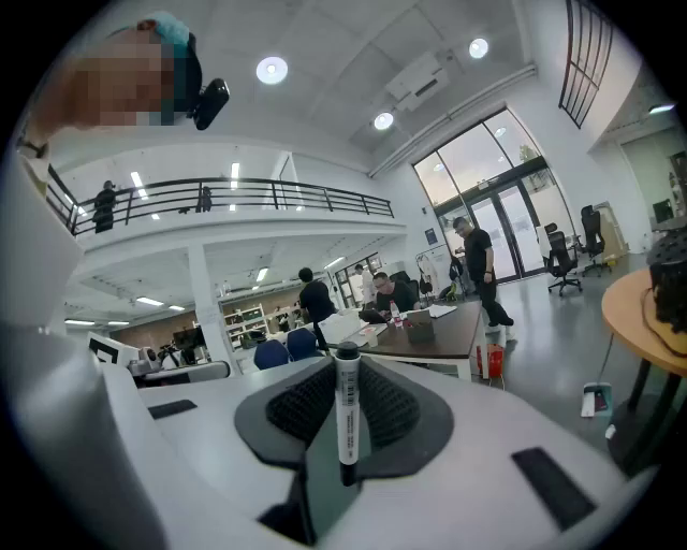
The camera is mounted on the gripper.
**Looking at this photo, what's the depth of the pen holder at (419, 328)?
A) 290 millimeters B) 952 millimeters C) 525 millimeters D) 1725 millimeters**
B)

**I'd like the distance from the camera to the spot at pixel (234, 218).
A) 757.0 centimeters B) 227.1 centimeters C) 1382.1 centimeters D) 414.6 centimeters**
B)

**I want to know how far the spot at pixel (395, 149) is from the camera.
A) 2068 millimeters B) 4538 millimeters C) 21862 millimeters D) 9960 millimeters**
B)

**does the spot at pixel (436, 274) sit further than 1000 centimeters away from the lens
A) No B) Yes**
A)

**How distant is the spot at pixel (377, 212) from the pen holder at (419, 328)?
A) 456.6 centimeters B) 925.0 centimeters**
A)

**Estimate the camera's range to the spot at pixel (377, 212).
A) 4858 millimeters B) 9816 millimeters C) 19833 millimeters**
A)

